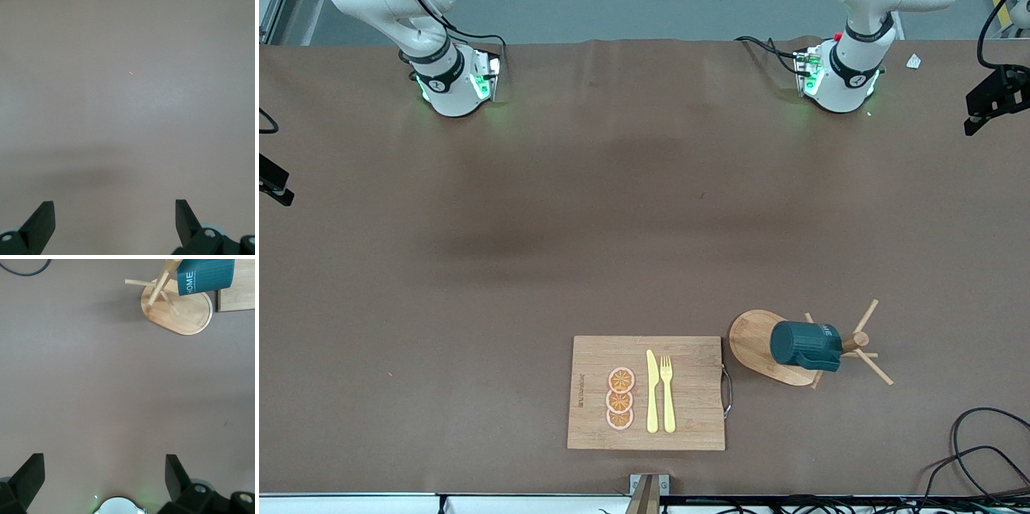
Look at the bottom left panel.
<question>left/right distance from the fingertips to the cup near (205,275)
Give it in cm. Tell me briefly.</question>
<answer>16.9 cm right, roughly.</answer>
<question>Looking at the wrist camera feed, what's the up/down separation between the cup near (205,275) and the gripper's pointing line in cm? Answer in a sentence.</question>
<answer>You need 24.8 cm up.</answer>
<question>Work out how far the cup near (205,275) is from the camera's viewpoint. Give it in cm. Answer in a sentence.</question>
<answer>It's roughly 36.8 cm from the lens.</answer>
